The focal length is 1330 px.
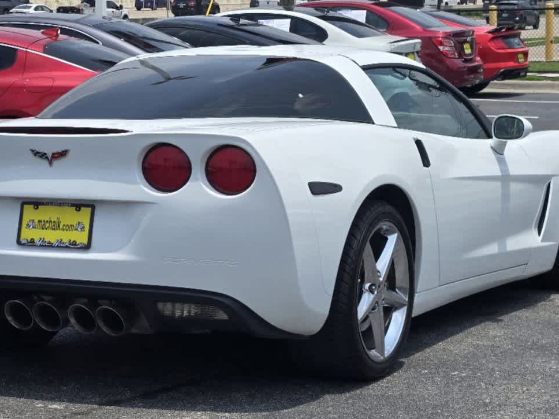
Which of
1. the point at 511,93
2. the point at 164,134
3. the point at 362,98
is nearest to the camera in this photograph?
the point at 164,134

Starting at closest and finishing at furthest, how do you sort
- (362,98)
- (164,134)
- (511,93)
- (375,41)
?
(164,134) → (362,98) → (375,41) → (511,93)

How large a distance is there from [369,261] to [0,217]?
1437 millimetres

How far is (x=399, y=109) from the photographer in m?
6.00

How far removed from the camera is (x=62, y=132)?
505 centimetres

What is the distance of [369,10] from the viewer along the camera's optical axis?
21.4 meters

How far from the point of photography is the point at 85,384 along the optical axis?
17.5 feet

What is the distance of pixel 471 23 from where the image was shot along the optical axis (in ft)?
71.8

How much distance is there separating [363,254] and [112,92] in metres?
1.46

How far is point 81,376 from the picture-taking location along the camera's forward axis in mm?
5466

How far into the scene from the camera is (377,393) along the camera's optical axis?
514 centimetres

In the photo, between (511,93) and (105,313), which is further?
(511,93)

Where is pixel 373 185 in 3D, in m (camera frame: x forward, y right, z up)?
(5.20, 0.36, 0.09)

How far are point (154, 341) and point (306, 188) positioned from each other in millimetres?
1578

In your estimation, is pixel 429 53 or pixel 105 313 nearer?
pixel 105 313

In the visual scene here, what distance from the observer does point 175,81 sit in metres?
5.82

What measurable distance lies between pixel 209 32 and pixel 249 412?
11.4 meters

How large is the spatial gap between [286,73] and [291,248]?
1.30m

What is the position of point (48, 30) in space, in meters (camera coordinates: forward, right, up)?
(12.44, -2.17, 1.68)

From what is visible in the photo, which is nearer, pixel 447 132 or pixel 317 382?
pixel 317 382

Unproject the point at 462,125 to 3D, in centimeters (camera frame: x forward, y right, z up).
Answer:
(653, 89, 41)

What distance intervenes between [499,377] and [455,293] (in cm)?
75

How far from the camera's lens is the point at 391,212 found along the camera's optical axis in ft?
17.5
